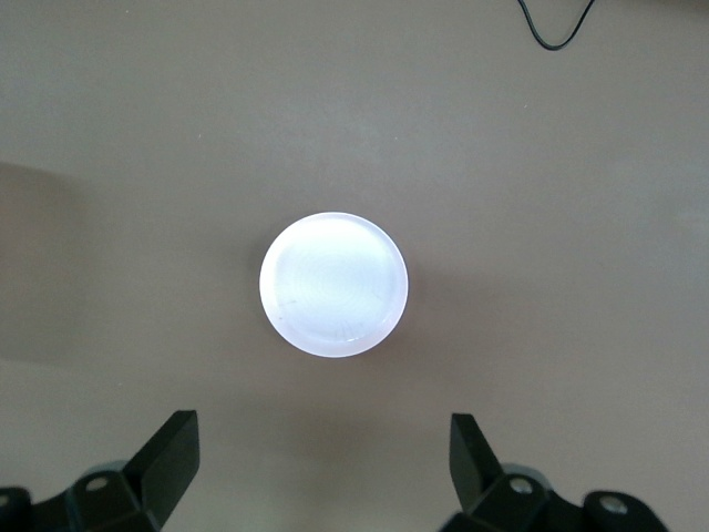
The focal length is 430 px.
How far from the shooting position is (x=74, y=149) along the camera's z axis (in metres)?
0.530

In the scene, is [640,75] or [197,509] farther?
[197,509]

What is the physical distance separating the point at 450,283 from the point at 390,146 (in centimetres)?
18.7

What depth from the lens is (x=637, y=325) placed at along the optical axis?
1.820ft

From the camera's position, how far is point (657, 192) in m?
0.527

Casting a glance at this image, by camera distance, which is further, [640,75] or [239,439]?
[239,439]

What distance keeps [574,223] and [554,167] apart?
2.92 inches

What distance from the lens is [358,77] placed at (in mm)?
511

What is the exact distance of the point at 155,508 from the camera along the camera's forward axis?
4.65 inches

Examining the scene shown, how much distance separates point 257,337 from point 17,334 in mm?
325

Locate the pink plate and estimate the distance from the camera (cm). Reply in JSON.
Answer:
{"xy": [334, 283], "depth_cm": 54.6}

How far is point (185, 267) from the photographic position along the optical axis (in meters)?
0.552

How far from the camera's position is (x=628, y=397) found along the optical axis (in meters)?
0.570

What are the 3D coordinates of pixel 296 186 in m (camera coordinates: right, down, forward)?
(-0.076, -0.101, 0.533)

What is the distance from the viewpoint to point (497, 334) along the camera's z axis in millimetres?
559

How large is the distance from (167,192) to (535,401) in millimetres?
552

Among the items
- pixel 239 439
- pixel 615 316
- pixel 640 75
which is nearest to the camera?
pixel 640 75

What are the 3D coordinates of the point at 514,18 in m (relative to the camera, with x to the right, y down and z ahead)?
(0.184, -0.293, 0.498)
